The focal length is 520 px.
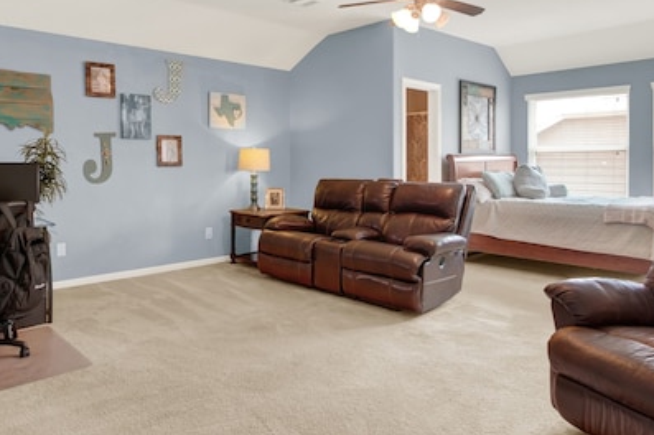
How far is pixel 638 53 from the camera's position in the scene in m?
6.34

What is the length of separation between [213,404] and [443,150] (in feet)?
14.8

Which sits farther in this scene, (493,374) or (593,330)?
(493,374)

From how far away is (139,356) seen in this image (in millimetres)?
3139

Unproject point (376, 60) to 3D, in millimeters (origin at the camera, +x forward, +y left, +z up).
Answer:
(5623, -542, 1746)

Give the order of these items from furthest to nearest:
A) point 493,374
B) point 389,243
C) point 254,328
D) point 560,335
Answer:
1. point 389,243
2. point 254,328
3. point 493,374
4. point 560,335

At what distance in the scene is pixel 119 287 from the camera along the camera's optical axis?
15.6 feet

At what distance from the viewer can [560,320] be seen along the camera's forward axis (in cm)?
239

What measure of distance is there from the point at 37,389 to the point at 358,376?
66.0 inches

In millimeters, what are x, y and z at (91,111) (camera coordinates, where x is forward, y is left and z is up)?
(4808, 2268, 1024)

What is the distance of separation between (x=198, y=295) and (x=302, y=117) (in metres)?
2.86

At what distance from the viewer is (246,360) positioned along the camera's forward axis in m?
3.10

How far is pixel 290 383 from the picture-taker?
2800mm

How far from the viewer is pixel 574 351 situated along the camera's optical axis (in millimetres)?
2168

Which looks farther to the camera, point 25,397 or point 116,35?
point 116,35

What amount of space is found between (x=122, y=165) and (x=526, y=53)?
5.39 m

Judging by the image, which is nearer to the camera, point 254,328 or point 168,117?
point 254,328

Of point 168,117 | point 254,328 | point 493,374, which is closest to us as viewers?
point 493,374

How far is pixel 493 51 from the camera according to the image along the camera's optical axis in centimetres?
713

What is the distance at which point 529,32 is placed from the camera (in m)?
6.26

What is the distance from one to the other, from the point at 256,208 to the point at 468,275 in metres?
2.37

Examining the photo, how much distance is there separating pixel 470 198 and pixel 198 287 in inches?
100

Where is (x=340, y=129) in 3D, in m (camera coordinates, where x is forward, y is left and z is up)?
(6.03, -0.15, 1.04)
